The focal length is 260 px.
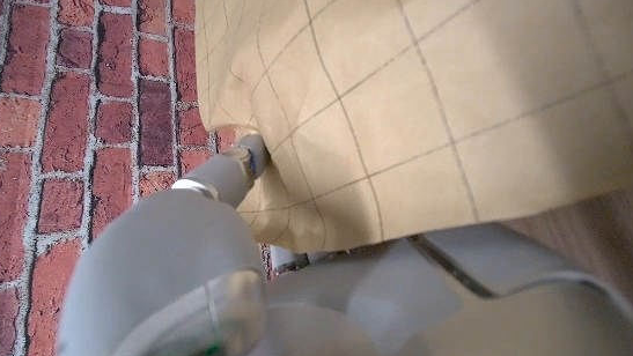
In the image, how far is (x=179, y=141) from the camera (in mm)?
478

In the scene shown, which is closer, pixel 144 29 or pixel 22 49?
pixel 22 49

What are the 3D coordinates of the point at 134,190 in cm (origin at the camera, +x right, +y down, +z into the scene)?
(-31.3, 1.9, 41.5)

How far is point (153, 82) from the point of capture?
1.640ft

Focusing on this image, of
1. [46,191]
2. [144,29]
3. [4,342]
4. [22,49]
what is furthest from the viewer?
[144,29]

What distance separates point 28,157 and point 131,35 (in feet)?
0.956

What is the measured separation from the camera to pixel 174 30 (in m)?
0.562

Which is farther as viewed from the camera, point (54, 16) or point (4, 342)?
point (54, 16)

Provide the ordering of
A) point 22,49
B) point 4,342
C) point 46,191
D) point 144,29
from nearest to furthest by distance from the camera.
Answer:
point 4,342, point 46,191, point 22,49, point 144,29

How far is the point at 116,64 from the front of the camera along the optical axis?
1.579ft

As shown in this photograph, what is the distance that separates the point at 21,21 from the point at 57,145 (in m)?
0.243

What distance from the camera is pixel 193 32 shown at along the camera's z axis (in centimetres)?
58.2

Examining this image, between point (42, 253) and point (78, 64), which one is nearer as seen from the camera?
point (42, 253)

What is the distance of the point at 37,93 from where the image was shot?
0.406m

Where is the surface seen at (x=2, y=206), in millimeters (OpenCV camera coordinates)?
(-462, 38, 336)

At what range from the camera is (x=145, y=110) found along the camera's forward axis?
47.3 cm

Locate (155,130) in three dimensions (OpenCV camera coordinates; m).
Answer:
(-0.306, -0.084, 0.467)

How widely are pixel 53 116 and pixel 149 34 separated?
0.244m

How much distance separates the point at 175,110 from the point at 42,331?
1.248 feet

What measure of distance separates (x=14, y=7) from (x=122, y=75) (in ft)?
0.684

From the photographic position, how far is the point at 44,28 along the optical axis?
1.468ft

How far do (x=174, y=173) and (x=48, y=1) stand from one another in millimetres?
398

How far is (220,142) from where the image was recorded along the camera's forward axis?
51.3cm
